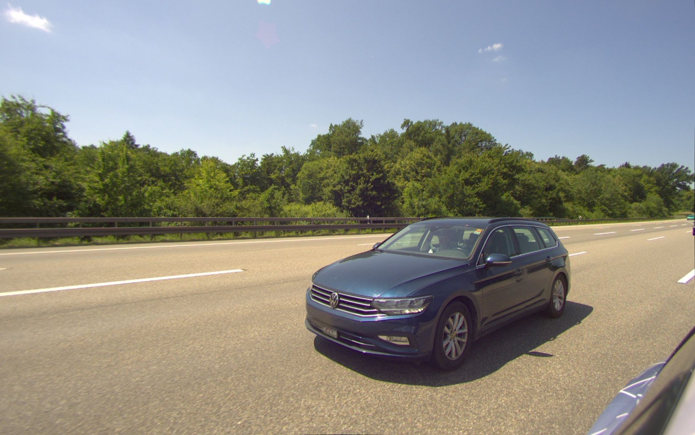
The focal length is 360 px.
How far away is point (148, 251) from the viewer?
42.1 ft

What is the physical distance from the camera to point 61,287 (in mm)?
6854

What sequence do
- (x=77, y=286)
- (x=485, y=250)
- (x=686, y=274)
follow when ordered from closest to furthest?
1. (x=485, y=250)
2. (x=77, y=286)
3. (x=686, y=274)

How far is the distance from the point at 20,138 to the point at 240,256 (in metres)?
17.7

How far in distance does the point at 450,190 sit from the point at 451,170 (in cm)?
755

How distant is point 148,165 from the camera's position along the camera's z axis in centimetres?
7728

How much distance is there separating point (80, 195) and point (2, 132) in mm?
4673

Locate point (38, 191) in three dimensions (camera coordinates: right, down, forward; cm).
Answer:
(-1639, -113, 1935)

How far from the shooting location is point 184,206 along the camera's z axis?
2375 centimetres

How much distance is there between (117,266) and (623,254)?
1686 cm

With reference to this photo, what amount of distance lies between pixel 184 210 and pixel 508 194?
4615 cm

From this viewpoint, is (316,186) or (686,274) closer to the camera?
(686,274)

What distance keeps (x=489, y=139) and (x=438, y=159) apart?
1922 centimetres

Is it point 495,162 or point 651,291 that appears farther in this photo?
point 495,162

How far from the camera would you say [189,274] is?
832cm

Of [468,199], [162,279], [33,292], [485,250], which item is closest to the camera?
[485,250]

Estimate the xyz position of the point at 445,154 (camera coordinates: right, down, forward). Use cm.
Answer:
(1849, -1016, 6458)

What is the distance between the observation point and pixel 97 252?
12.3 m

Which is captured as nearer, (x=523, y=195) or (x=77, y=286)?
(x=77, y=286)

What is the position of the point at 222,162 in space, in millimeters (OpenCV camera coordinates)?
(-26463, -10792, 78880)

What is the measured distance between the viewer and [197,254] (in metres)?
12.1

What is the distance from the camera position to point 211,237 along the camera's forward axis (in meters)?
18.6

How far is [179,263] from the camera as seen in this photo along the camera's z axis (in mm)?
10033
